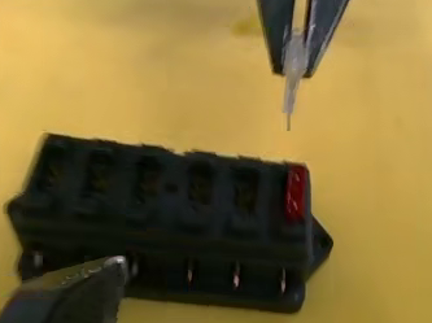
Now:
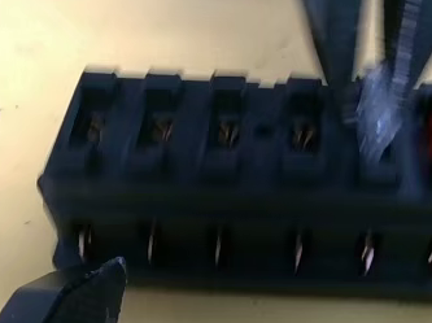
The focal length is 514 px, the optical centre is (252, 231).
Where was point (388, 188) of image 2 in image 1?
[251, 234]
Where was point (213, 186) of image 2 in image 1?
[135, 224]
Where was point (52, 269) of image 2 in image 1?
[8, 274]
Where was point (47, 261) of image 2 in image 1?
[4, 268]
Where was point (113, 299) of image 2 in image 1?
on the gripper
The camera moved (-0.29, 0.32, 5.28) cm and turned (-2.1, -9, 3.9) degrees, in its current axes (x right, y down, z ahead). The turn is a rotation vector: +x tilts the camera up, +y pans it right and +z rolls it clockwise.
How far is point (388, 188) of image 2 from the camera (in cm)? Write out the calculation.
Match in image 1: (251, 234)
Lens distortion: small
Without the rotation = (251, 234) rotated by (2.1, 9, -3.9) degrees = (332, 212)
Parallax in x = 332 - 388 = -56 px
Pixels from centre = 332 - 252 = 80 px
Depth = (focal length * move right - pixels from centre * move ahead) / parallax = (514 * (-0.29) - 80 * 5.28) / (-56) = (-149.06 - 422.4) / (-56) = -571.46 / (-56) = 10.2 cm
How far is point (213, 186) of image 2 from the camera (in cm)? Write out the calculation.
Match in image 1: (135, 224)
Lens distortion: small
Without the rotation = (135, 224) rotated by (2.1, 9, -3.9) degrees = (217, 211)
Parallax in y = 211 - 186 = 25 px
Pixels from centre = 211 - 231 = -20 px
Depth = (focal length * move down - pixels from centre * move ahead) / parallax = (514 * 0.32 - (-20) * 5.28) / 25 = (164.48 - (-105.6)) / 25 = 270.08 / 25 = 10.8 cm
